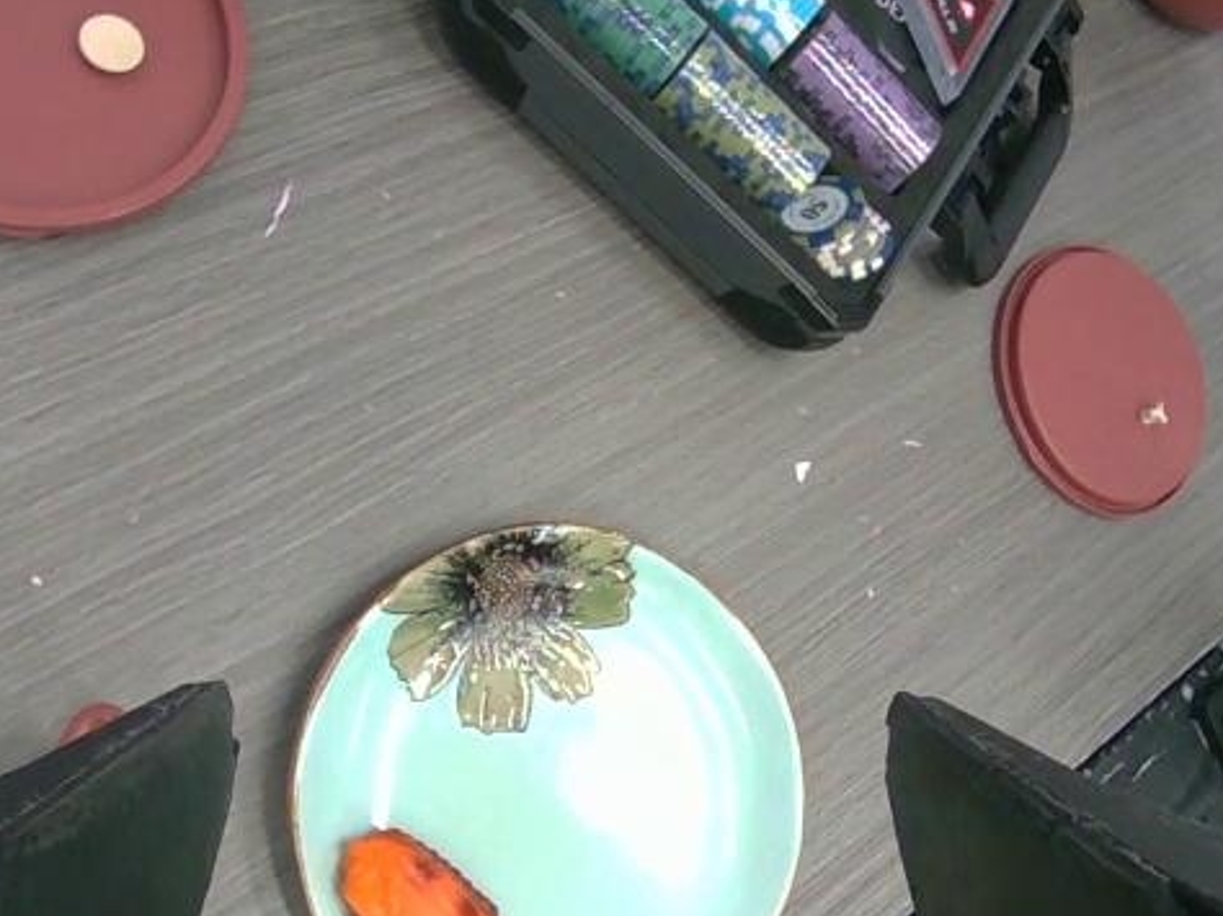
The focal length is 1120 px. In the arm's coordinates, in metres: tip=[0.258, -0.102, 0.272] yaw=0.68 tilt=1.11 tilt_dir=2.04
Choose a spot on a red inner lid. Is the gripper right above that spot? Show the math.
Red inner lid: at (32, 143)
Where the gripper would land: (271, 762)
Error right in the image ≈ -0.093 m
Error up in the image ≈ 0.204 m
Image right, in the arm's axes = (cos(yaw), sin(yaw)) = (cos(0.68), sin(0.68)) = (0.778, 0.629)
Image up, in the arm's axes = (-sin(yaw), cos(yaw)) = (-0.629, 0.778)
Move = error right × image right + error up × image up = -0.093 × (0.778, 0.629) + 0.204 × (-0.629, 0.778) = (-0.201, 0.100) m
Target = tip + move = (0.258, -0.102) + (-0.201, 0.100) = (0.057, -0.002) m
Distance to move = √((-0.201)² + 0.100²) = 0.225 m
Lined up (within 0.02 m)? 0.225 ≥ 0.02, so no
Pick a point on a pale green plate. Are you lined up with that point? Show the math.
Pale green plate: at (586, 762)
Where the gripper would land: (271, 762)
Error right in the image ≈ 0.117 m
Error up in the image ≈ 0.002 m
Image right, in the arm's axes = (cos(yaw), sin(yaw)) = (cos(0.68), sin(0.68)) = (0.778, 0.629)
Image up, in the arm's axes = (-sin(yaw), cos(yaw)) = (-0.629, 0.778)
Move = error right × image right + error up × image up = 0.117 × (0.778, 0.629) + 0.002 × (-0.629, 0.778) = (0.090, 0.075) m
Target = tip + move = (0.258, -0.102) + (0.090, 0.075) = (0.348, -0.027) m
Distance to move = √(0.090² + 0.075²) = 0.117 m
Lined up (within 0.02 m)? 0.117 ≥ 0.02, so no
